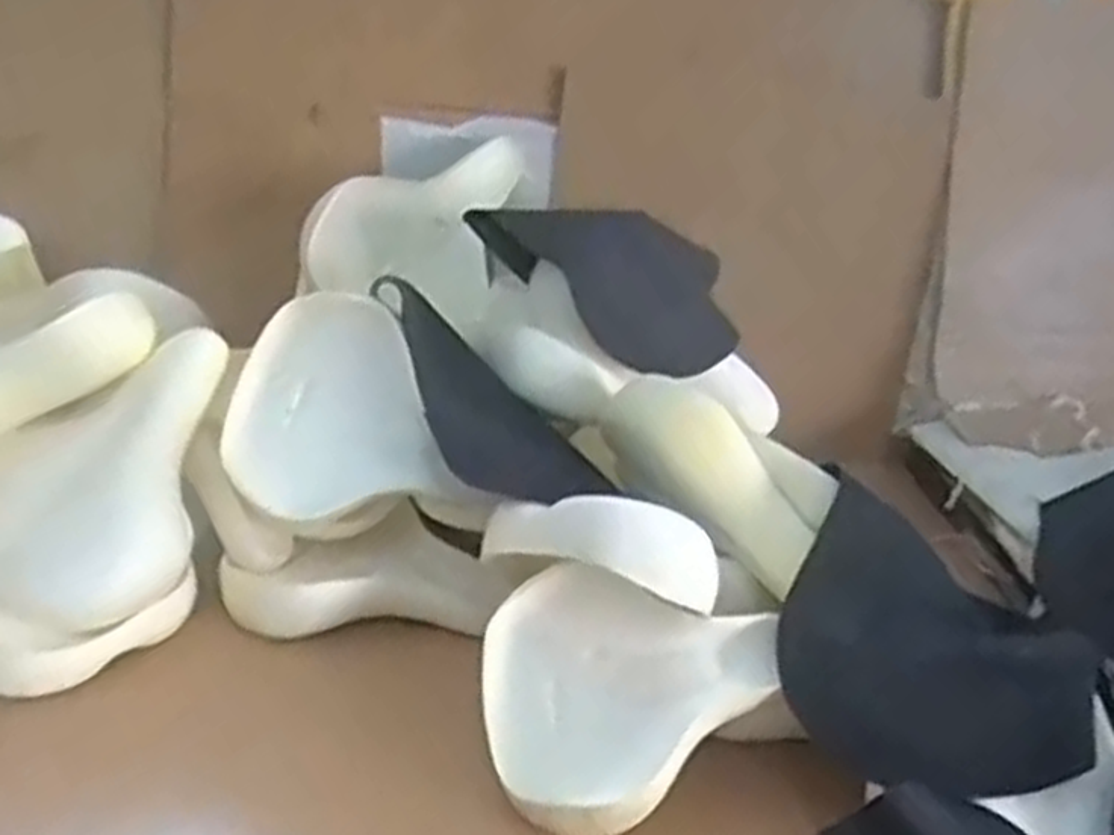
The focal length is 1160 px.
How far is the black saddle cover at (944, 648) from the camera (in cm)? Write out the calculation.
Opposite edges: (800, 571), (1089, 769)
Actual size ≈ 24.6 cm
Size in pixels = √((1089 − 800)² + (769 − 571)²) = 350 px
Depth = focal length × actual size / size in pixels = 1160 × 24.6 / 350 = 81.5 cm
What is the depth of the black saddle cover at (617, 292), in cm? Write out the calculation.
Opposite edges: (509, 209), (701, 374)
Actual size ≈ 22.5 cm
Size in pixels = √((701 − 509)² + (374 − 209)²) = 253 px
Depth = focal length × actual size / size in pixels = 1160 × 22.5 / 253 = 103.2 cm
